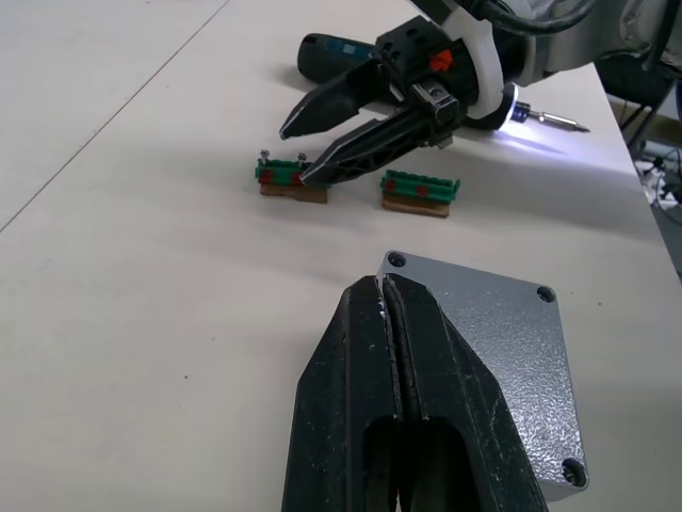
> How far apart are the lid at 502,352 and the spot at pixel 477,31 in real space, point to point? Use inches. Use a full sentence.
A straight line from the lid at 502,352 to the spot at pixel 477,31 would be 6.1 inches long.
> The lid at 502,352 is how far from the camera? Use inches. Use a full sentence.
The lid at 502,352 appears at a camera distance of 5.4 inches.
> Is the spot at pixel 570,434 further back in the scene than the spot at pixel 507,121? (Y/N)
N
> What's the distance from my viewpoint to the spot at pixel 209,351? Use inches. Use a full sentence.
From the lens, the spot at pixel 209,351 is about 7.2 inches away.
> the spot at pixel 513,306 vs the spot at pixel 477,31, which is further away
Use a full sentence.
Between the spot at pixel 513,306 and the spot at pixel 477,31, the object deeper in the scene is the spot at pixel 477,31.
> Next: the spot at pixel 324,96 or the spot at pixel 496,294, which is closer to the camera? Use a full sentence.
Checking the spot at pixel 324,96 against the spot at pixel 496,294, the one with less depth is the spot at pixel 496,294.
